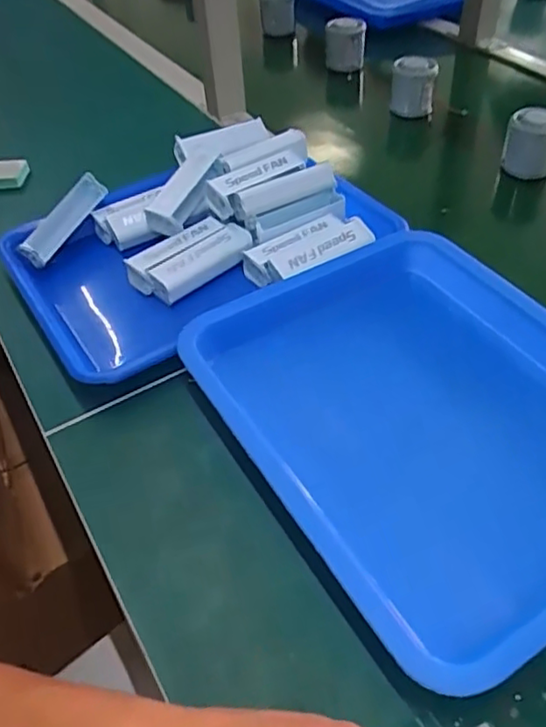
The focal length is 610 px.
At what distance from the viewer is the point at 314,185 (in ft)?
1.98

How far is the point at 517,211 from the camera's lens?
719 mm

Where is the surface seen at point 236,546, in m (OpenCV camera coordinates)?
(-0.024, 0.119, 0.398)

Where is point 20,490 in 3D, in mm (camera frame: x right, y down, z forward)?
(-333, 168, 821)

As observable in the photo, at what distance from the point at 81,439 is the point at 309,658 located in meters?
0.24

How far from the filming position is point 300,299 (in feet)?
1.71

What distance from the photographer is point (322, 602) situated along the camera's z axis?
361mm

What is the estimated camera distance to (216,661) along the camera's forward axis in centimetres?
34.9

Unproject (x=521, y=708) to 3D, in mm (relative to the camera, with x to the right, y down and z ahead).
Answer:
(132, 183, 316)

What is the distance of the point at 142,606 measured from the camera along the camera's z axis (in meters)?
0.38

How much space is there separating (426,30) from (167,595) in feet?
3.30

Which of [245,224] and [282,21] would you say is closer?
[245,224]

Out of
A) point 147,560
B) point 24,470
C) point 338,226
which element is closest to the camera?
point 147,560

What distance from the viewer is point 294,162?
61.6 centimetres

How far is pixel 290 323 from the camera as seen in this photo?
1.728ft

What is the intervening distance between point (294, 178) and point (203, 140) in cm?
11.8

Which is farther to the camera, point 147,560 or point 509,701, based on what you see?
point 147,560

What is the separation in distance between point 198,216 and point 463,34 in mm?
624

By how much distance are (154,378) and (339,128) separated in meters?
0.74

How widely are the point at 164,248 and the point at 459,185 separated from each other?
0.72 m

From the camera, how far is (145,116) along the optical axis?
114.6 cm

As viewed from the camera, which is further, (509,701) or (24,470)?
(24,470)

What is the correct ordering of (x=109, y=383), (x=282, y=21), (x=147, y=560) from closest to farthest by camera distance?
(x=147, y=560), (x=109, y=383), (x=282, y=21)
